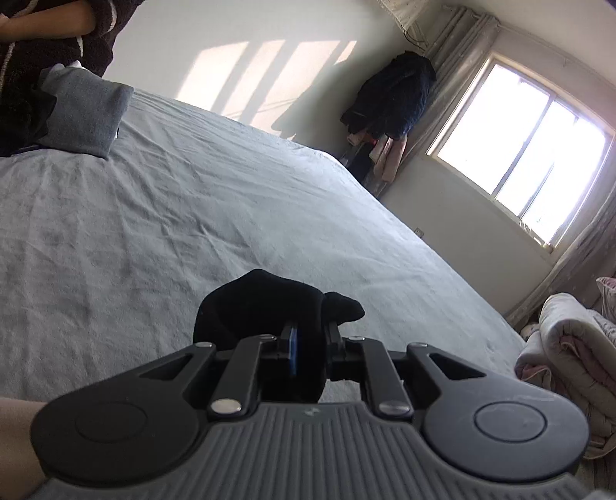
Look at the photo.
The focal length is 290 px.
- Range to the surface at [226, 264]?
- 34.5 cm.
- What distance is the surface at [356, 246] from the camera at?
- 67.3 cm.
- Is the surface at [246, 217] farther from the camera than the surface at [505, 141]? (Y/N)
- N.
- Camera-to-surface at [410, 162] range?
- 233.0 cm.
- In terms of distance to the camera, which is greater: the surface at [294, 158] or the surface at [309, 35]?
- The surface at [309, 35].
- Any idea how far the surface at [505, 141] is from the surface at [246, 217]?
- 242.4 cm.
